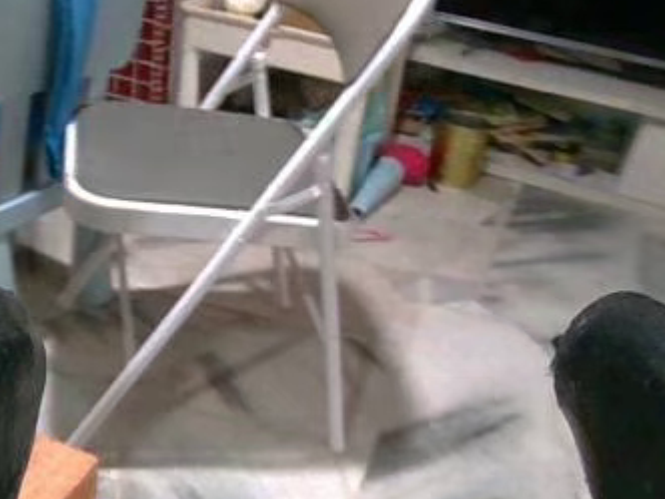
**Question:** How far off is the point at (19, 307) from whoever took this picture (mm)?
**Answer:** Roughly 92 millimetres.

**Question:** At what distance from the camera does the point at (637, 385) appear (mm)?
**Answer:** About 86 millimetres from the camera.

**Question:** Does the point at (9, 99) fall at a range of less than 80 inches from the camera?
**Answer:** Yes.

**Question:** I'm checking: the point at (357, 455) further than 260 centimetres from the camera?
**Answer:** No.

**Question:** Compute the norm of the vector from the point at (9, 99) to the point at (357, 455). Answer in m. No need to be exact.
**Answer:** Just about 0.75 metres.

